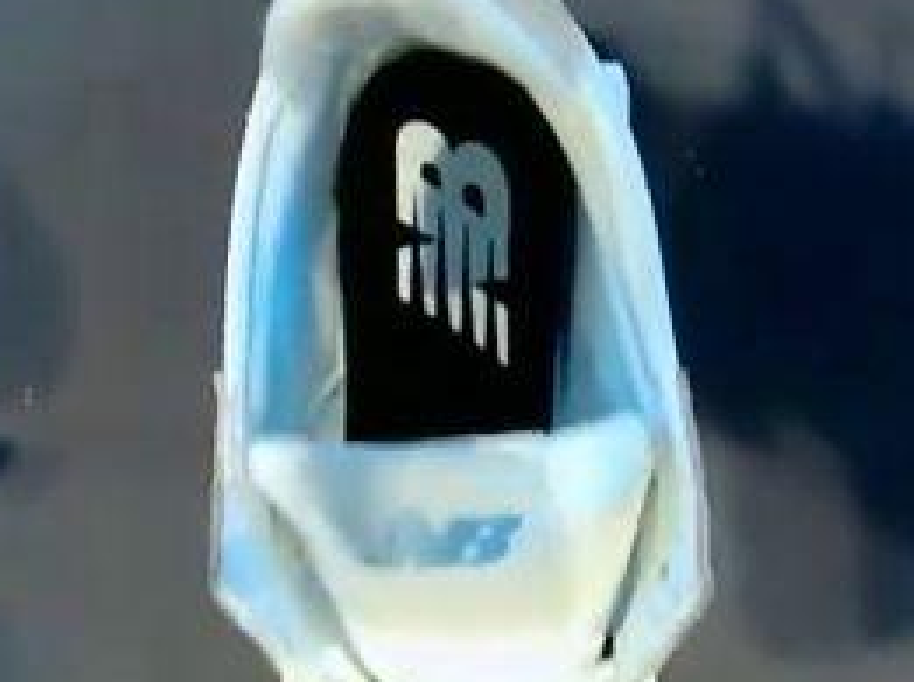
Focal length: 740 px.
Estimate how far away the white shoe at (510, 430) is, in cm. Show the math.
True span ≈ 9.1 cm
Opposite edges: (215, 430), (695, 430)
Apparent span = 695 − 215 = 480 px
Depth = focal length × true span ÷ apparent span = 740 × 9.1 ÷ 480 = 14.0 cm
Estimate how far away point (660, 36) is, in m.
0.198
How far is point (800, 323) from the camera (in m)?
0.214
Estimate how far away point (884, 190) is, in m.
0.200
